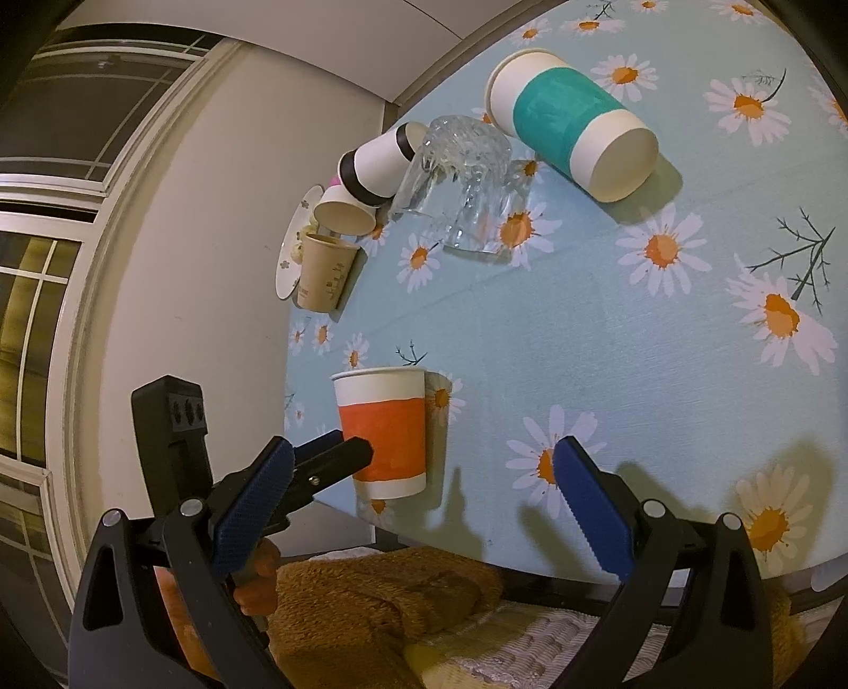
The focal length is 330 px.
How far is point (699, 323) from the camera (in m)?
0.113
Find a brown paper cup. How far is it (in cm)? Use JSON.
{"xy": [328, 257], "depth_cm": 34.8}
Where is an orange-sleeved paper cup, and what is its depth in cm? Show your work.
Position in the image: (381, 403)
Edges: (344, 435), (425, 431)
Size in pixels = sqrt((425 - 344)^2 + (435 - 431)^2) = 81 px
True size ≈ 5.7 cm
Distance = focal length * true size / size in pixels = 330 * 5.7 / 81 = 23.2 cm
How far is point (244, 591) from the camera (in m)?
0.151
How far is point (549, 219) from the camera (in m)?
0.189
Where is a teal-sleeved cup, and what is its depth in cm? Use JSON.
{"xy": [540, 101], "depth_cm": 12.6}
